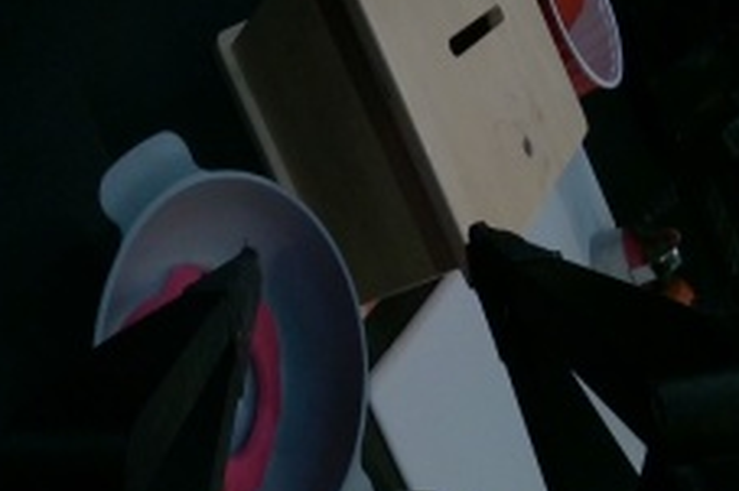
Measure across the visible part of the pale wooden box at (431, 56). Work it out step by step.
Real size ~ 19.4 cm
Edge pixels: (254, 133), (539, 11)
Apparent size = sqrt((539 - 254)**2 + (133 - 11)**2) = 310 px
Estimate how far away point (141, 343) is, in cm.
9.2
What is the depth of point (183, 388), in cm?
8.9
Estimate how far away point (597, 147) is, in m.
0.593
